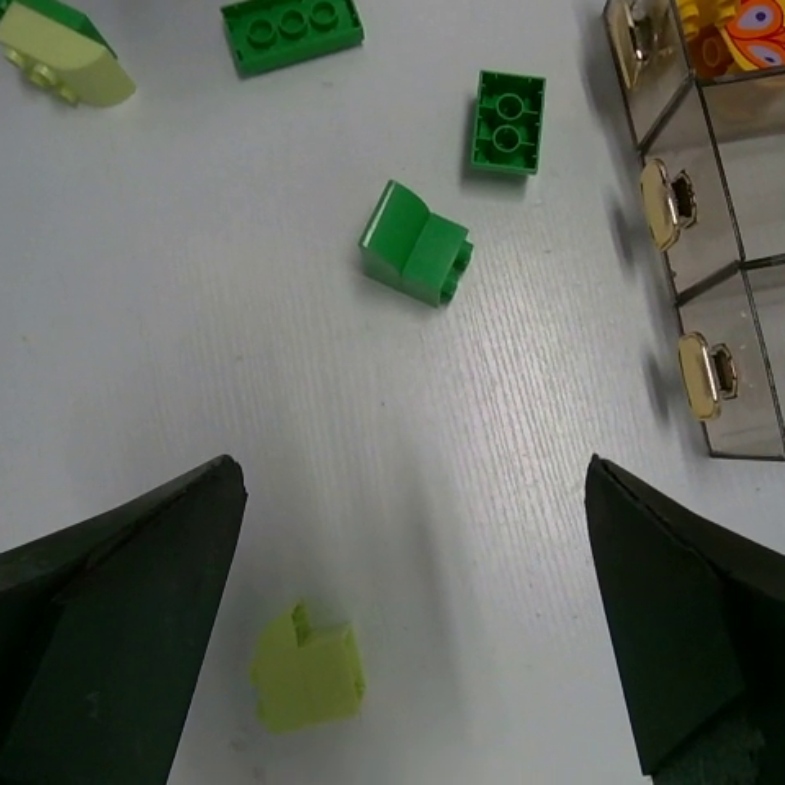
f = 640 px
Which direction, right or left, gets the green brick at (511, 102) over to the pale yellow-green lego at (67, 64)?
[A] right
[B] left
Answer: B
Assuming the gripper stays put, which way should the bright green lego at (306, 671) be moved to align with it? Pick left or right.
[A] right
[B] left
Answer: A
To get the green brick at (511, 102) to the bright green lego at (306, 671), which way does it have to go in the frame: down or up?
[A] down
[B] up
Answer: A
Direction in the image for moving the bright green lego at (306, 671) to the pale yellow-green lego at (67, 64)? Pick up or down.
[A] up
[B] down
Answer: A
